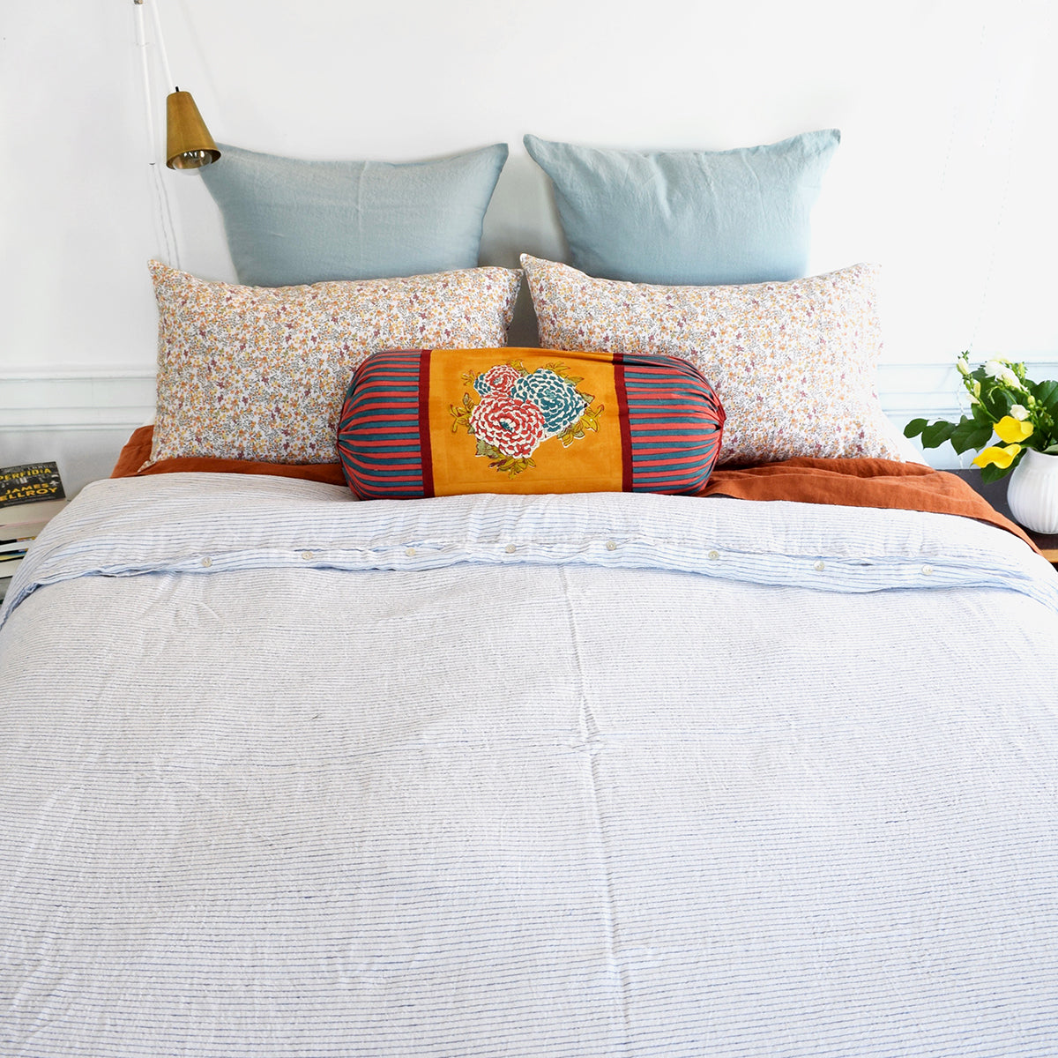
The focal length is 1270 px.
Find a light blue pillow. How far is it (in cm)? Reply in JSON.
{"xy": [688, 210], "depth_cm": 256.6}
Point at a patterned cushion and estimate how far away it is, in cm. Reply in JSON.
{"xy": [525, 422], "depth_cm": 217.9}
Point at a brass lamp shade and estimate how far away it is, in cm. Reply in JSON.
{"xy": [186, 134], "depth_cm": 247.9}
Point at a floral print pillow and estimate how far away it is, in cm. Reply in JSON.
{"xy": [744, 353], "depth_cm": 235.2}
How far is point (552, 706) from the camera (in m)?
1.708
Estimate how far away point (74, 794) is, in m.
1.631
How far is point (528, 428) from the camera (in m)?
2.178
